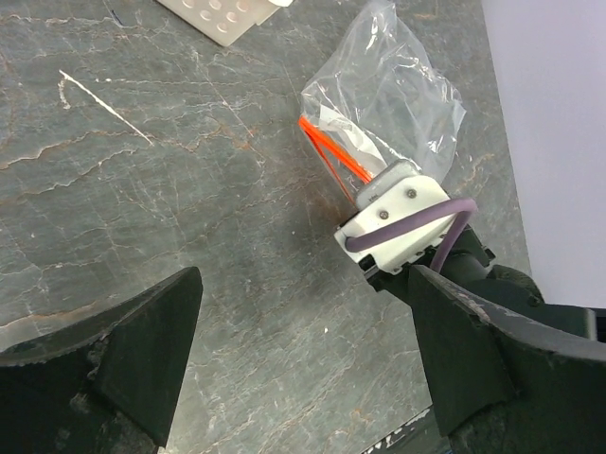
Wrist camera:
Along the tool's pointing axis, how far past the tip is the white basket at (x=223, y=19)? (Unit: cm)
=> About 22 centimetres
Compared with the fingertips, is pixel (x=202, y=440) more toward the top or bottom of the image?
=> Bottom
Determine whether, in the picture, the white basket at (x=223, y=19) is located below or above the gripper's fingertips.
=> Above
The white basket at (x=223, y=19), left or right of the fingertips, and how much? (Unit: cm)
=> 6 centimetres to the left
